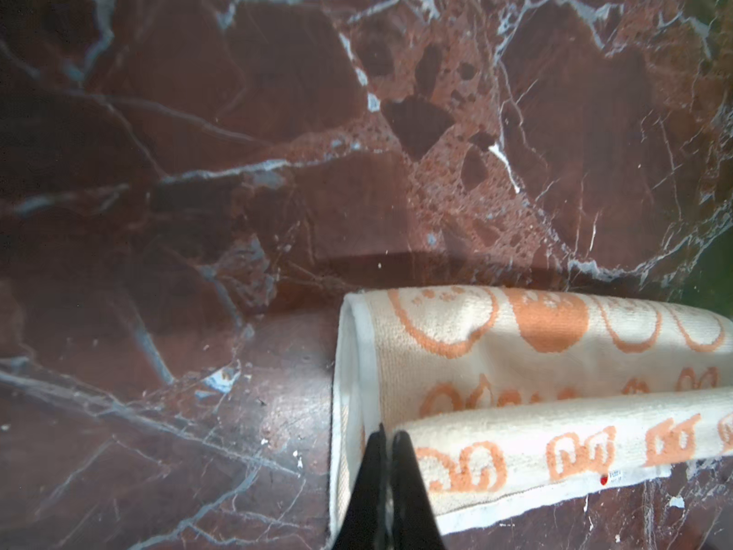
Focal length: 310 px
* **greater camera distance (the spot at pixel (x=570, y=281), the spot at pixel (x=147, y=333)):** the spot at pixel (x=570, y=281)
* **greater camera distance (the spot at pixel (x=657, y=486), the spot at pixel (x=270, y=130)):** the spot at pixel (x=657, y=486)
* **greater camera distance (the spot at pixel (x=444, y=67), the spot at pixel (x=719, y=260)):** the spot at pixel (x=719, y=260)
